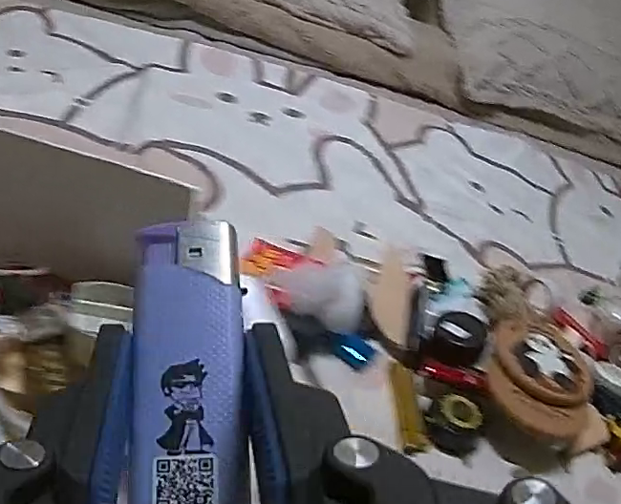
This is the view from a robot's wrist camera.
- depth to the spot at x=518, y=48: 0.979 metres
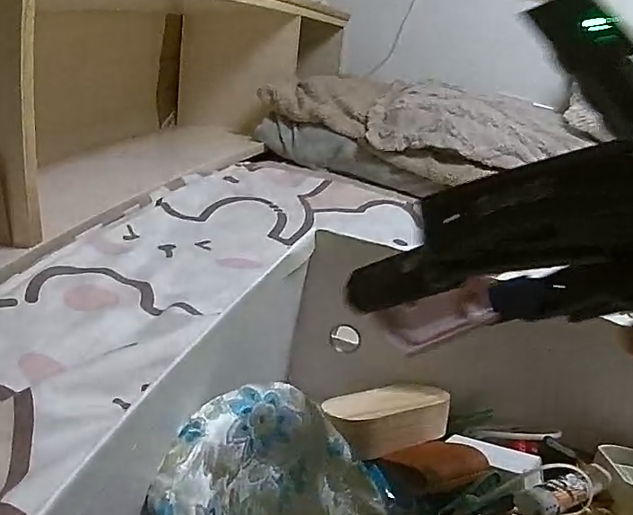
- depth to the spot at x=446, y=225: 0.159 metres
